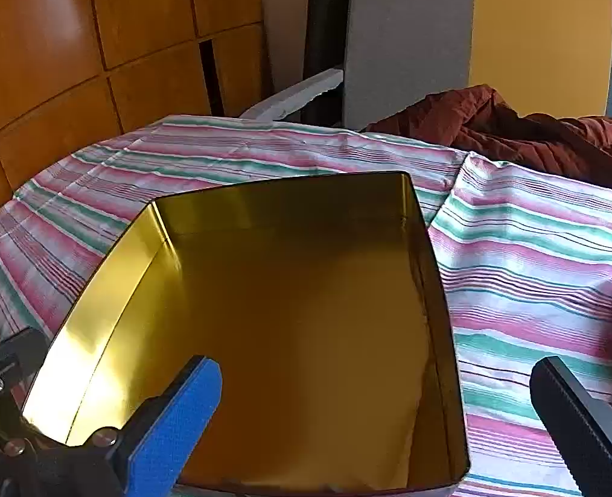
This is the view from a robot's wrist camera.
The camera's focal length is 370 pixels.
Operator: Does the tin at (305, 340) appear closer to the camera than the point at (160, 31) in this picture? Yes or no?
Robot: yes
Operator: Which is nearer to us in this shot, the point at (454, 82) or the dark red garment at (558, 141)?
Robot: The dark red garment at (558, 141), by the look of it.
